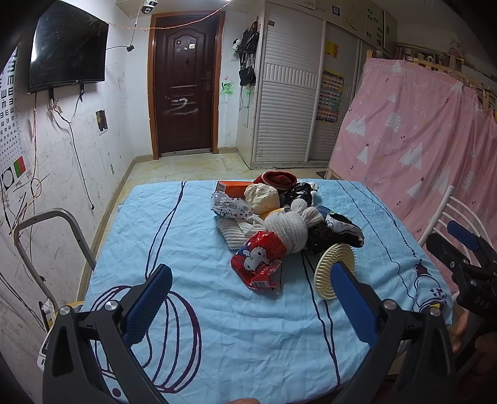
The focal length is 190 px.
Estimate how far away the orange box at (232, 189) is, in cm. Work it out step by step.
Real size ≈ 4.6 cm
Edge pixels: (215, 189), (245, 190)
Apparent size = √((245 − 215)² + (190 − 189)²) = 30 px
Distance = focal length × real size / apparent size = 190 × 4.6 / 30 = 29.1 cm
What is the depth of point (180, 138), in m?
2.313
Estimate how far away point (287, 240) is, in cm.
21.6
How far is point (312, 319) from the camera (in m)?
0.177
